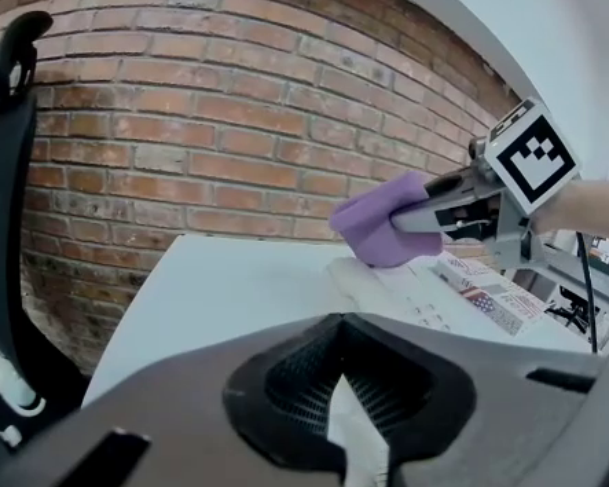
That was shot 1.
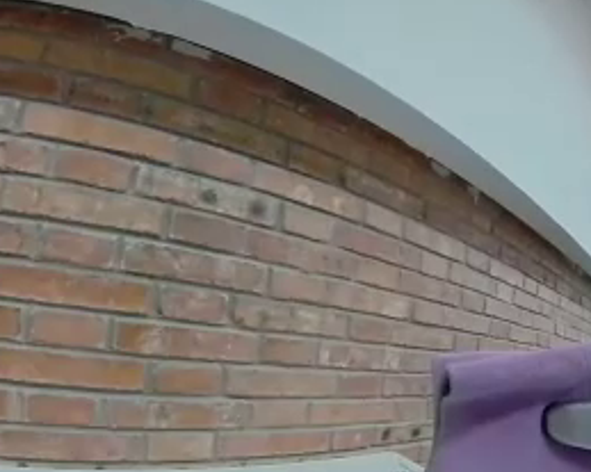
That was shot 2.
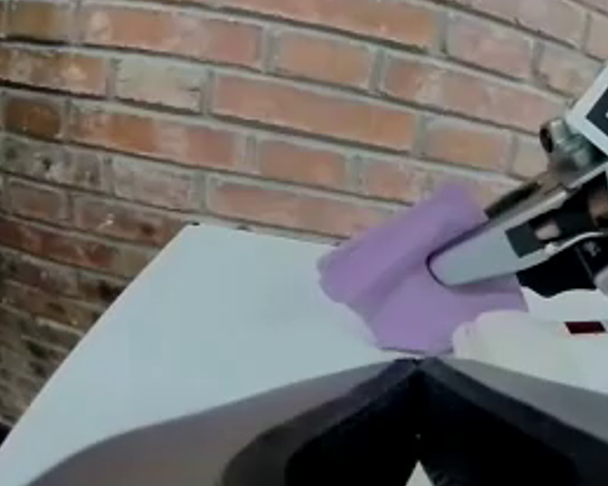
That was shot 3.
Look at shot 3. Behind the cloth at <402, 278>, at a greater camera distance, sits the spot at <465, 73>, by 10.4 centimetres.
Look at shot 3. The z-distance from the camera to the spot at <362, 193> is 41.5 centimetres.
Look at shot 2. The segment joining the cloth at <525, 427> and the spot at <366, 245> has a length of 55.3 centimetres.
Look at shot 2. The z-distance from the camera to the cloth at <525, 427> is 16.2 centimetres.
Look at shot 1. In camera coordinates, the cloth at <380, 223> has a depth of 24.1 centimetres.
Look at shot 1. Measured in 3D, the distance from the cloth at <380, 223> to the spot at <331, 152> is 27.9 centimetres.
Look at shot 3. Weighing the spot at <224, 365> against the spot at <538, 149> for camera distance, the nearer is the spot at <224, 365>.
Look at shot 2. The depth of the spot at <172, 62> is 55.8 centimetres.
